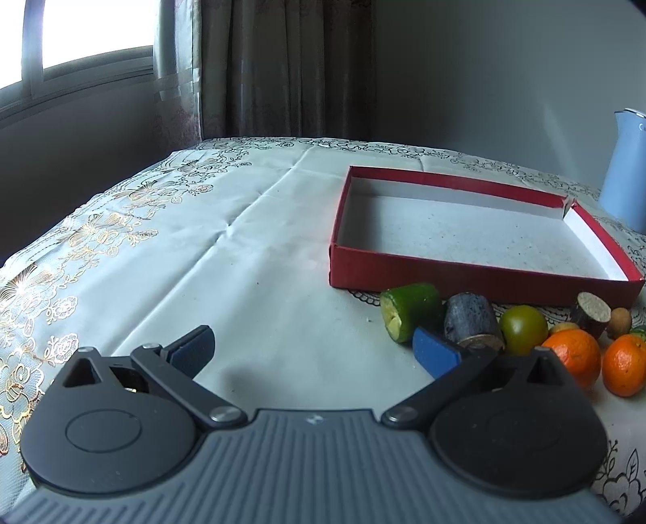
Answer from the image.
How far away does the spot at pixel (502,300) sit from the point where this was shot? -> The spot at pixel (502,300) sits about 19 cm away.
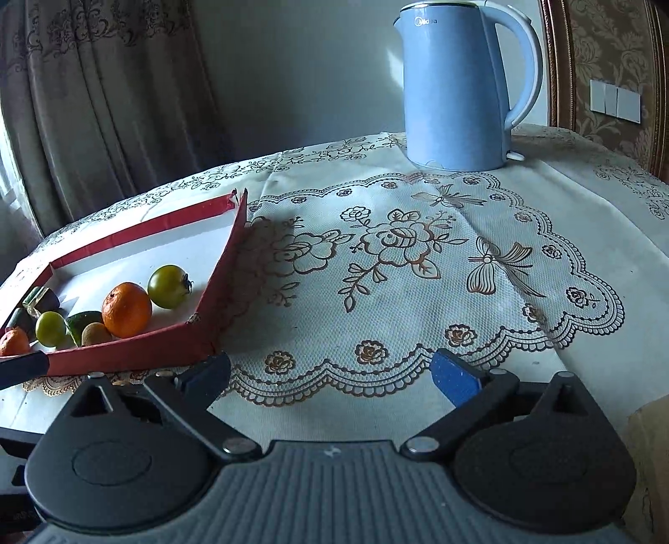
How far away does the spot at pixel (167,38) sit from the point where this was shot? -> The spot at pixel (167,38) sits about 82 cm away.
